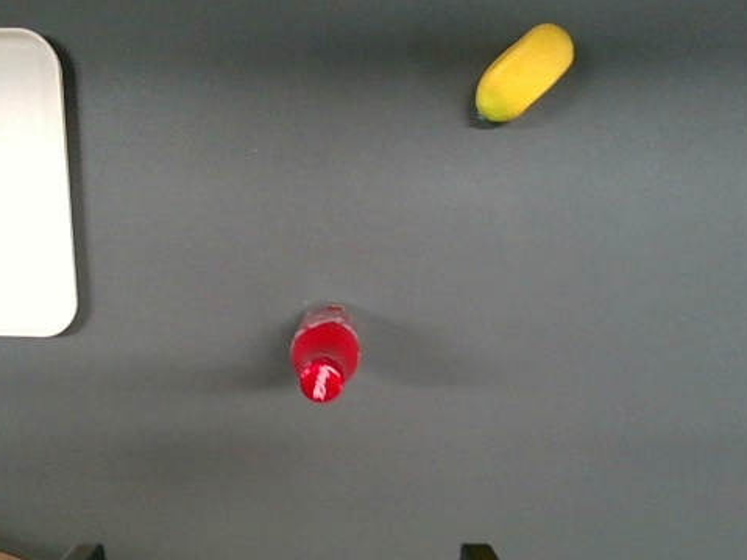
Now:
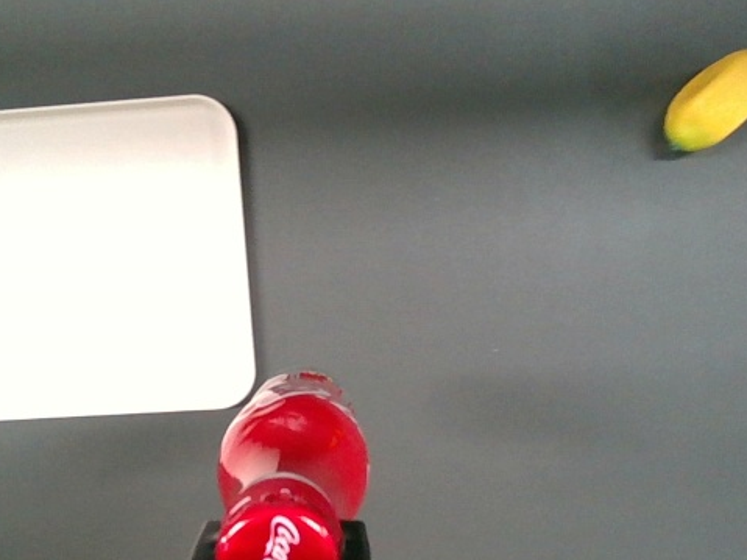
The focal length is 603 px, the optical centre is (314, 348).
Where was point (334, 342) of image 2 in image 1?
[154, 282]
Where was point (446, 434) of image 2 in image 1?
[257, 377]
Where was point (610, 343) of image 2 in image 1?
[416, 304]
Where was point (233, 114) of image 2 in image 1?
[56, 49]
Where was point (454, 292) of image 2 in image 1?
[269, 243]
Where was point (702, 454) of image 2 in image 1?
[498, 416]
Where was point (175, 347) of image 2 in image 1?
[5, 275]
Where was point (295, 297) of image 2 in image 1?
[118, 236]
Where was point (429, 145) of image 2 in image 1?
[249, 96]
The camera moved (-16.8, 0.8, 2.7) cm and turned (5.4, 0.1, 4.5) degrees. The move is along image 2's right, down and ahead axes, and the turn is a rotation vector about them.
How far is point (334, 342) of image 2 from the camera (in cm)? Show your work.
Match in image 1: (154, 282)
Lens distortion: small
Corrected for the turn = (154, 282) rotated by (-5.4, -0.1, -4.5) degrees = (151, 352)
Shift in x = 151 − 334 = -183 px
Pixels from centre = 151 − 314 = -163 px
Depth = (focal length × move right − pixels from centre × move ahead) / shift = (603 × (-16.8) − (-163) × 2.7) / (-183) = (-10130.4 − (-440.1)) / (-183) = -9690.3 / (-183) = 53.0 cm
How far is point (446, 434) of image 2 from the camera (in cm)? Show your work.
Match in image 1: (257, 377)
Lens distortion: small
Corrected for the turn = (257, 377) rotated by (-5.4, -0.1, -4.5) degrees = (260, 439)
Shift in x = 260 − 446 = -186 px
Pixels from centre = 260 − 314 = -54 px
Depth = (focal length × move right − pixels from centre × move ahead) / shift = (603 × (-16.8) − (-54) × 2.7) / (-186) = (-10130.4 − (-145.8)) / (-186) = -9984.6 / (-186) = 53.7 cm
